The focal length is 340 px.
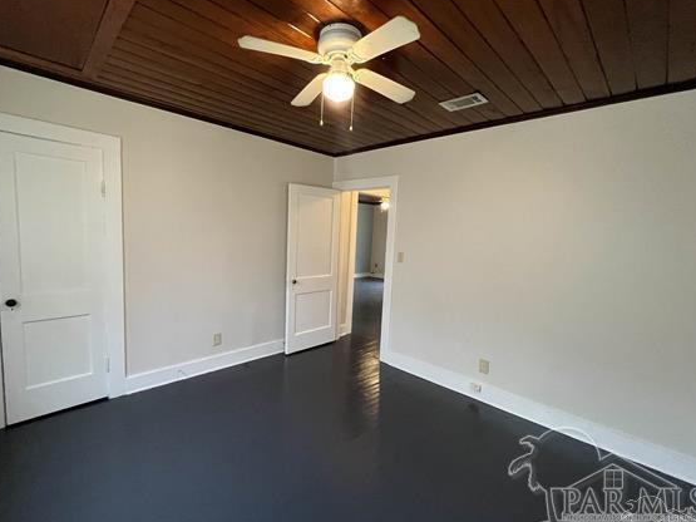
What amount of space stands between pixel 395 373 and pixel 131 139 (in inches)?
129

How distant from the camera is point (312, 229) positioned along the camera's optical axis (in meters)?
4.04

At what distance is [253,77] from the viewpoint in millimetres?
2213

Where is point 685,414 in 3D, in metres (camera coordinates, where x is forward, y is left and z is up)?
(2.25, -2.13, -0.98)

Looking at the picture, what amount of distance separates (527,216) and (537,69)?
1.15 meters

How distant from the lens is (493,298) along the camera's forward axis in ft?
10.0

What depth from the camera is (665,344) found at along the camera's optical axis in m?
2.30

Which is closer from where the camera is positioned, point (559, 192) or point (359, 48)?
point (359, 48)

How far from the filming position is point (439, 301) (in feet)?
11.2

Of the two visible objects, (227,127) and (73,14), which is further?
(227,127)

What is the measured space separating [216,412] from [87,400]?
1041 mm

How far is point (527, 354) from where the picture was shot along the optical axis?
2875 mm

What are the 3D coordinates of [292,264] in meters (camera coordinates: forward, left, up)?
(3.88, 0.65, -0.04)

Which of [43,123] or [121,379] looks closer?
[43,123]

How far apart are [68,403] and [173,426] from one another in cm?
89

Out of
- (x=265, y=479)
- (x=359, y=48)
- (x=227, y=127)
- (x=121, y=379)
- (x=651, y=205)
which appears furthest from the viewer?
(x=227, y=127)

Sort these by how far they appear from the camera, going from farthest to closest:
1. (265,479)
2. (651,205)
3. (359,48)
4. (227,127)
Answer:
(227,127)
(651,205)
(265,479)
(359,48)

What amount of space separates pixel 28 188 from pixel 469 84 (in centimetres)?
307

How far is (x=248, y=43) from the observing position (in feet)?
4.93

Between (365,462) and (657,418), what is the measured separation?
1.96m

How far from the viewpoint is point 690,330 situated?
222cm

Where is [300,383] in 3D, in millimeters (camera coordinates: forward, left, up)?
(3234, 467, -1178)

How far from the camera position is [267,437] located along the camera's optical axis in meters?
2.37
